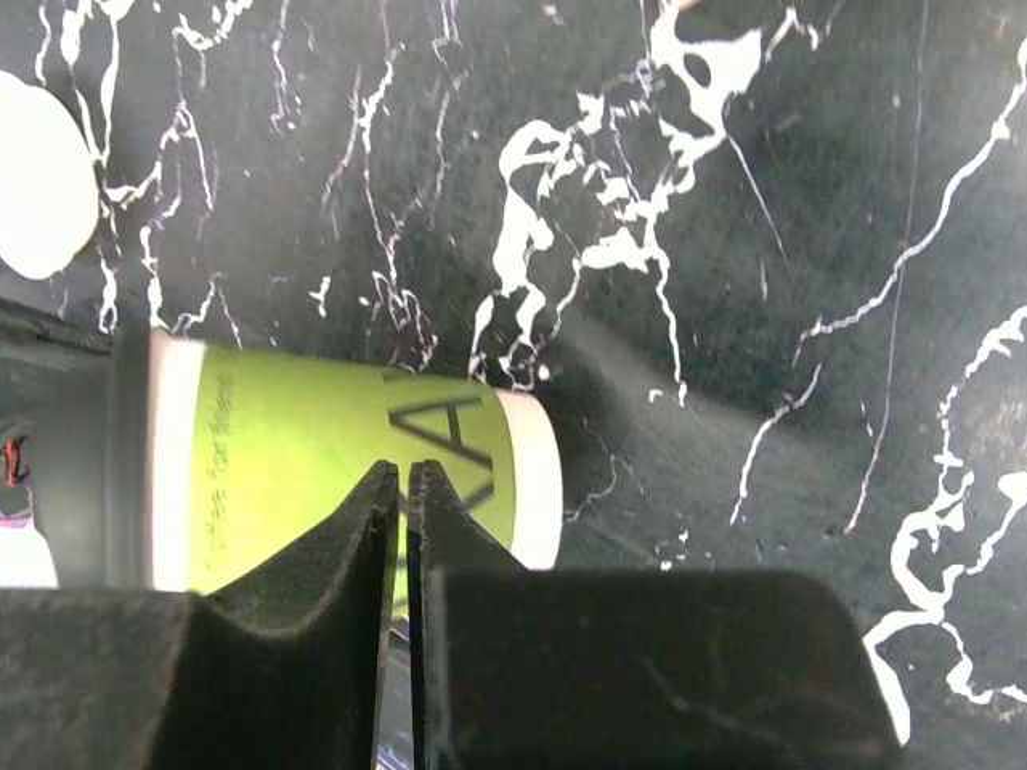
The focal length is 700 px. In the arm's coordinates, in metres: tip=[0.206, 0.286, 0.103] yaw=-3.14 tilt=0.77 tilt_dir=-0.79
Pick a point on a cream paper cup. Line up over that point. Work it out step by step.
Cream paper cup: pixel (276, 424)
Where the gripper would land: (512, 401)
Gap right in the picture: about -0.035 m
Gap up in the picture: about 0.004 m
Picture right, in the arm's axes = (cos(yaw), sin(yaw)) = (cos(-3.14), sin(-3.14)) = (-1.000, -0.002)
Picture up, in the arm's axes = (-sin(yaw), cos(yaw)) = (0.002, -1.000)
Move = gap right * picture right + gap up * picture up = -0.035 * (-1.000, -0.002) + 0.004 * (0.002, -1.000) = (0.035, -0.004) m
Goal = tip + move = (0.206, 0.286) + (0.035, -0.004) = (0.241, 0.282) m
Distance to move = sqrt(0.035^2 + (-0.004)^2) = 0.035 m
Lined up before moving (within 0.02 m)? 0.035 >= 0.02, so no
